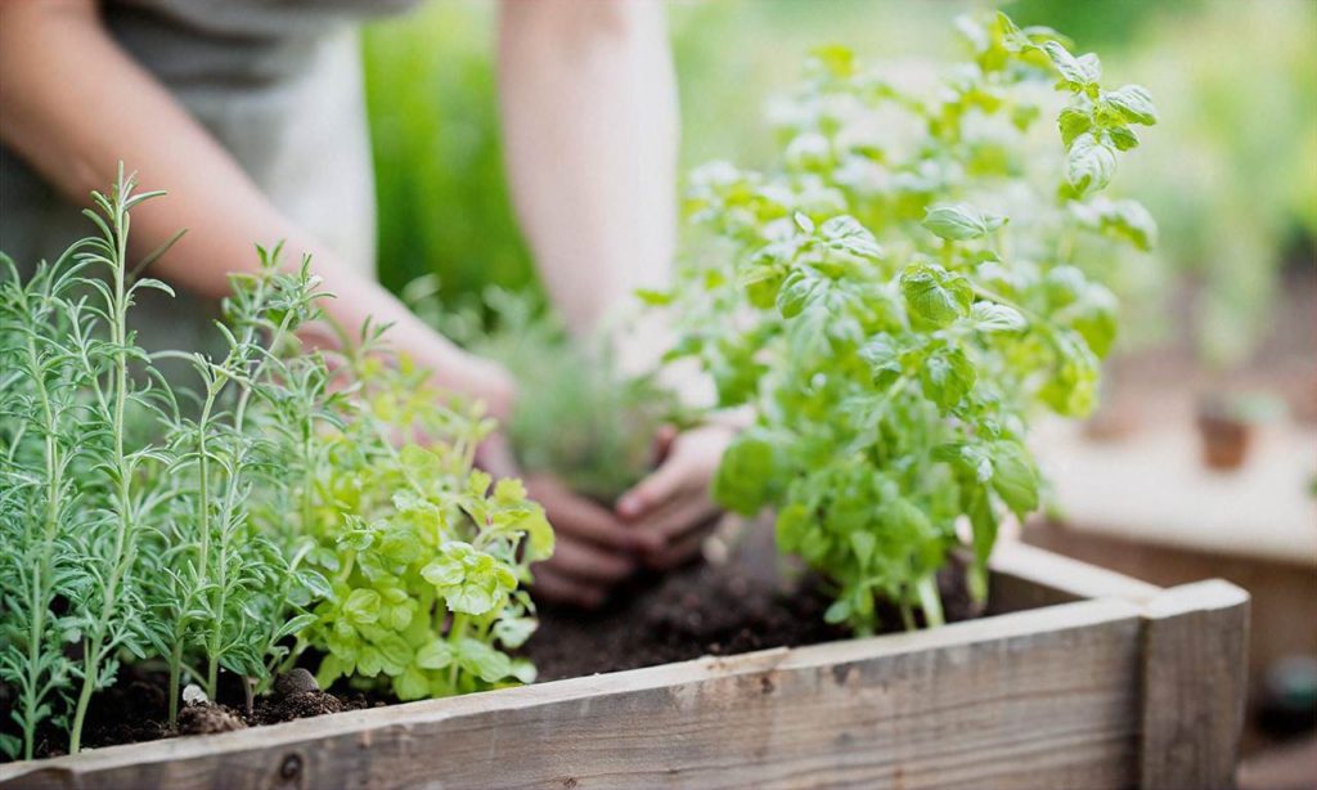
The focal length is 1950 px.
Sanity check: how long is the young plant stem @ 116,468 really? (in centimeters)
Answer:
32.0 centimetres
